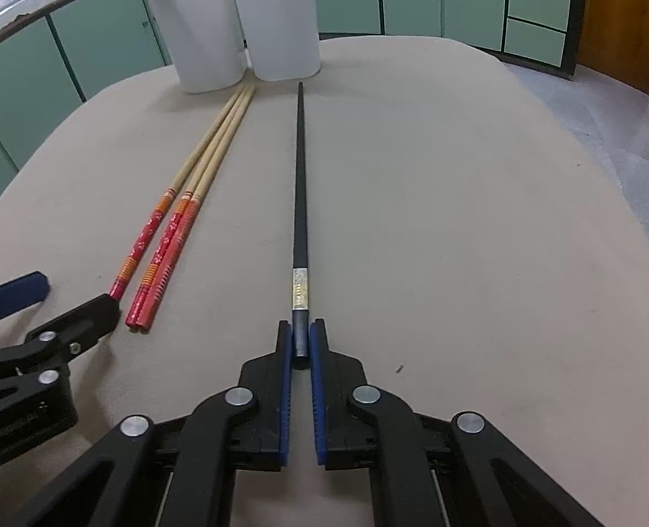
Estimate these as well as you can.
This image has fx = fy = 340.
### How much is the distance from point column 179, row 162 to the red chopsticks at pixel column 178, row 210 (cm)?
6.0 cm

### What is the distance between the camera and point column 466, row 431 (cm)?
6.5 cm

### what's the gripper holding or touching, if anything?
a black chopstick, between its jaws

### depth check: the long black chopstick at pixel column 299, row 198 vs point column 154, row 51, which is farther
point column 154, row 51

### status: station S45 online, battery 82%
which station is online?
station S45

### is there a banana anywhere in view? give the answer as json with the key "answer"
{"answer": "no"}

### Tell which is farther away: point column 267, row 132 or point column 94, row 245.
point column 267, row 132

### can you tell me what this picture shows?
a black gripper reaches toward a black chopstick on a beige table, with some red-ended chopsticks and two white containers nearby and green cabinets behind.

